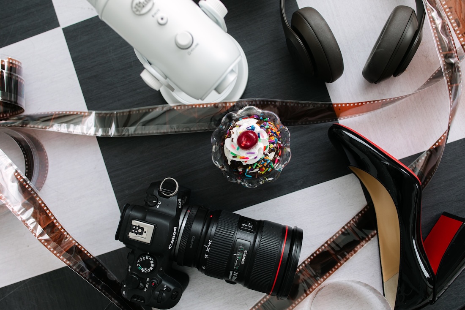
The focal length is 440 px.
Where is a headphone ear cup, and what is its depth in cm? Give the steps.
Position in the image: (391, 44)
Edge pixels: (371, 82), (410, 7)
Span in pixels = sqrt((410 - 371)^2 + (82 - 7)^2) = 85 px
Real span: about 10.1 cm
Depth = focal length * real span / span in pixels = 440 * 10.1 / 85 = 52.3 cm
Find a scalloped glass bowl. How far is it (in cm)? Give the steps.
Position in the image: (221, 140)
Edge pixels: (213, 131), (286, 164)
Span in pixels = sqrt((286 - 213)^2 + (164 - 131)^2) = 80 px
Real span: about 9.7 cm
Depth = focal length * real span / span in pixels = 440 * 9.7 / 80 = 53.4 cm
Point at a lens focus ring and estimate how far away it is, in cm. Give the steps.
Position in the image: (266, 257)
Edge pixels: (258, 290), (274, 222)
Span in pixels = sqrt((274 - 258)^2 + (290 - 222)^2) = 70 px
Real span: about 8.0 cm
Depth = focal length * real span / span in pixels = 440 * 8.0 / 70 = 50.3 cm
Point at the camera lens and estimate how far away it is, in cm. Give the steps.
Position in the image: (239, 249)
Edge pixels: (180, 231), (296, 267)
Span in pixels = sqrt((296 - 180)^2 + (267 - 231)^2) = 121 px
Real span: about 14.1 cm
Depth = focal length * real span / span in pixels = 440 * 14.1 / 121 = 51.3 cm
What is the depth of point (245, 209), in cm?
57.2
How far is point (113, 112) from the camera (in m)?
0.581
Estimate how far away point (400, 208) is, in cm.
53.9
